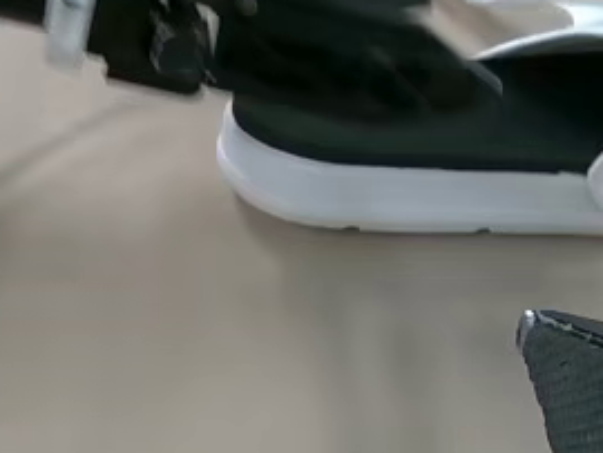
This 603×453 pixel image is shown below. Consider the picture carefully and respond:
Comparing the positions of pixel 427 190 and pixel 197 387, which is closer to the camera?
pixel 197 387

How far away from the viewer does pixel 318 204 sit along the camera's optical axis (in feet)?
0.954

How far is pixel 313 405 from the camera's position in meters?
0.234

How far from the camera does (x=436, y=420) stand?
0.236 meters

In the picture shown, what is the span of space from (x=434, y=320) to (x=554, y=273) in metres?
0.048

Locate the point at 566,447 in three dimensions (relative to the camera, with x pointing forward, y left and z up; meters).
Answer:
(0.099, -0.028, -0.024)

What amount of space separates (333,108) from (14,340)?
0.109 metres

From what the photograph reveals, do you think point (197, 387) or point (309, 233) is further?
point (309, 233)

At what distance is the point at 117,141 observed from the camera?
1.066ft

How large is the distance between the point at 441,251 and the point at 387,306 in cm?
3.5

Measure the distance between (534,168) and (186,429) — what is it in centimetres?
14.2

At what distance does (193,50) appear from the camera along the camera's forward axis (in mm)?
220

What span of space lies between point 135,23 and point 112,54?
0.012 m

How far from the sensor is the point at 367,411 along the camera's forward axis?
0.236 meters

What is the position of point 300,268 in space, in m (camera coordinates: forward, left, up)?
(0.277, 0.002, -0.013)

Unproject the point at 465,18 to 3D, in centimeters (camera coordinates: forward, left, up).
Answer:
(43.4, -7.5, 9.8)

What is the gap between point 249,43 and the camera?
0.732 ft

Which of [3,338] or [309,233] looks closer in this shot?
[3,338]

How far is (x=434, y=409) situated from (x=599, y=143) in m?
0.111

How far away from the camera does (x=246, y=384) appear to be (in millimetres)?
236

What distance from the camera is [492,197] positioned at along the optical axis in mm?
296
